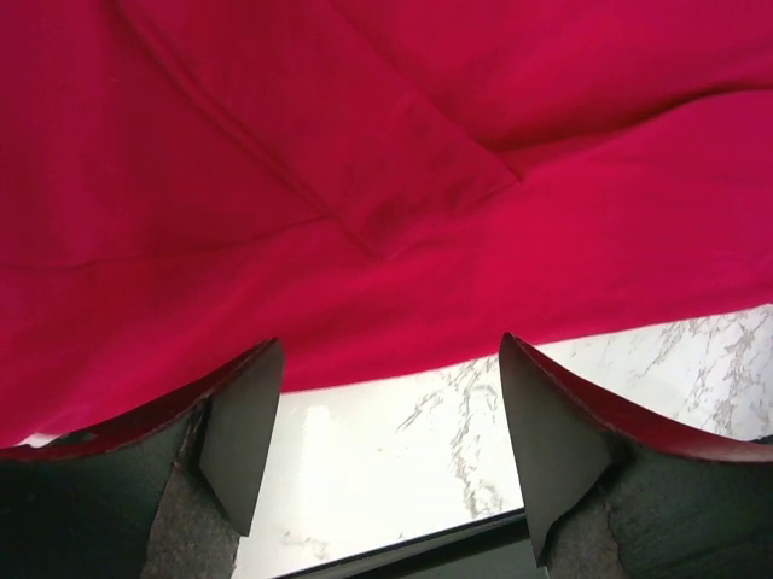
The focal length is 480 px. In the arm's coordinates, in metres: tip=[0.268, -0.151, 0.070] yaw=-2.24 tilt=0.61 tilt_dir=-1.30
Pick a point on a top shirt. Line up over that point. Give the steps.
Top shirt: at (382, 186)
Spot straight below the gripper: (335, 286)
Offset right in the image ≈ 0.020 m
Offset up in the image ≈ 0.040 m
Image right, in the arm's axes = (cos(yaw), sin(yaw)) = (cos(-2.24), sin(-2.24)) = (-0.620, -0.784)
Image up, in the arm's axes = (-sin(yaw), cos(yaw)) = (0.784, -0.620)
Move = offset right * image right + offset up * image up = 0.020 * (-0.620, -0.784) + 0.040 * (0.784, -0.620) = (0.019, -0.040) m
Target = tip + move = (0.268, -0.151) + (0.019, -0.040) = (0.287, -0.191) m
Length of the move = sqrt(0.019^2 + (-0.040)^2) = 0.044 m
Already lined up (within 0.02 m)? 0.044 >= 0.02, so no
